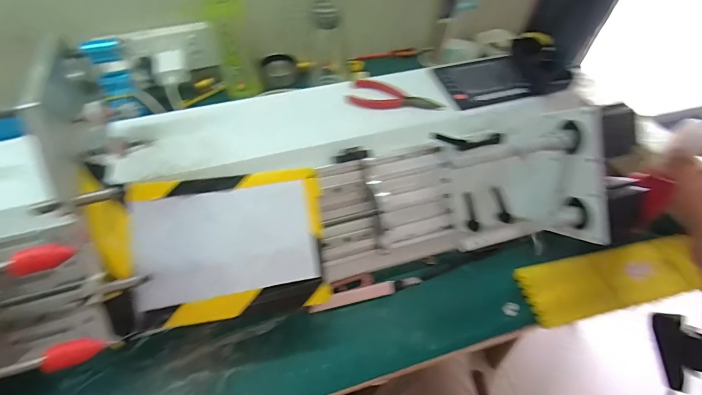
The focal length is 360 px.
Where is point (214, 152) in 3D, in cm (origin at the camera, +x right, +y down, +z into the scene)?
(-15.9, -5.2, 42.4)

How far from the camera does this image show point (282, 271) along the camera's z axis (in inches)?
14.91

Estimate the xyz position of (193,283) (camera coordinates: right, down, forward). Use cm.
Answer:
(-16.0, 8.8, 36.9)

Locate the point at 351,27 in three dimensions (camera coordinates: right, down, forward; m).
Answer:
(0.000, -0.334, 0.714)

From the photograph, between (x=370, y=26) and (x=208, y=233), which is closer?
(x=208, y=233)

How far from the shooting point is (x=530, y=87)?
0.497 m

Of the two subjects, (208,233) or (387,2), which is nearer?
(208,233)

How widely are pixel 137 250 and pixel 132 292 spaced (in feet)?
0.134

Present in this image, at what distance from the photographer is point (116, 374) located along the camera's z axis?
0.401 metres

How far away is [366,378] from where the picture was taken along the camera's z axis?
406 millimetres

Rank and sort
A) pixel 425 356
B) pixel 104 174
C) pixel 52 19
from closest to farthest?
pixel 104 174 < pixel 425 356 < pixel 52 19

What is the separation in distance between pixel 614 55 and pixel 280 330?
2.603 metres

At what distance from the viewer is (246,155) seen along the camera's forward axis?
42.8 centimetres

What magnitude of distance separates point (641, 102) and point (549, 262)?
2.276 meters

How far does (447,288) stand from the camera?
0.464 metres

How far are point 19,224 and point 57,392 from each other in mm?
188

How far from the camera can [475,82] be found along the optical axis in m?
0.525

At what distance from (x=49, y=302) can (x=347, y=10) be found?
2.127ft

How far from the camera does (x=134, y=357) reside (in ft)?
1.346

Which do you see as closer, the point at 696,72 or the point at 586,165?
the point at 586,165

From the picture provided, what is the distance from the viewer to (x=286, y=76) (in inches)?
26.57

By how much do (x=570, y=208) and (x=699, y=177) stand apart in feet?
0.383

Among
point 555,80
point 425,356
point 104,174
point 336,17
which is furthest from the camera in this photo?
point 336,17
